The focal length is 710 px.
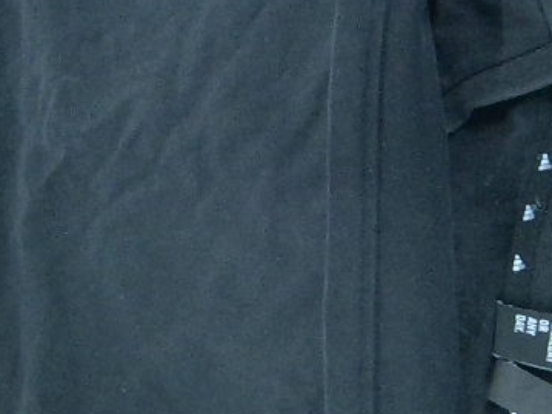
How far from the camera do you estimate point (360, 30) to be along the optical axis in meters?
0.291

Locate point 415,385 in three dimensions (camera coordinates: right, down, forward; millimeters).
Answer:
(56, 72, 285)

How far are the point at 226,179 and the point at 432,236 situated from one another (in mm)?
111

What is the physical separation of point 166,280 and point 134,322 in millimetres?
31

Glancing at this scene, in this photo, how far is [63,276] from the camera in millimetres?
405

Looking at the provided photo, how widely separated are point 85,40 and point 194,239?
132 mm

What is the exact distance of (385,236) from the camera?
0.289m

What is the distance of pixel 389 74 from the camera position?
28.8cm

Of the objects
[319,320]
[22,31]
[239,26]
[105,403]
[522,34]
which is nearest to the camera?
[522,34]

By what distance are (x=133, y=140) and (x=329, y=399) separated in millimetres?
175

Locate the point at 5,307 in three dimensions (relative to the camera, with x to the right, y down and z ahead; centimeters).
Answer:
(-16.3, 6.0, 43.1)

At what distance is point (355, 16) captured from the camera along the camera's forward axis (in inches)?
11.53

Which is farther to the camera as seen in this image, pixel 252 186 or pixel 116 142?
pixel 116 142

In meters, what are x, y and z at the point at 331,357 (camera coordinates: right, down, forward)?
(0.023, 0.063, 0.297)

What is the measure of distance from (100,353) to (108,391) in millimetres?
21

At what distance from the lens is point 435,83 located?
0.293 metres

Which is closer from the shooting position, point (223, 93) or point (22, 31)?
point (223, 93)

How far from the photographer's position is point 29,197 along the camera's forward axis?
0.421 meters

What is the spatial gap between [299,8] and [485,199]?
0.126 metres

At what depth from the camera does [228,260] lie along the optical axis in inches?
13.77

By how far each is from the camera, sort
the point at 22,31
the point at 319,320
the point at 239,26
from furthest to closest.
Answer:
the point at 22,31 → the point at 239,26 → the point at 319,320

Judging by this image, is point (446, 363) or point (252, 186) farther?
point (252, 186)

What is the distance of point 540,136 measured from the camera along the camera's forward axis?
0.277 meters
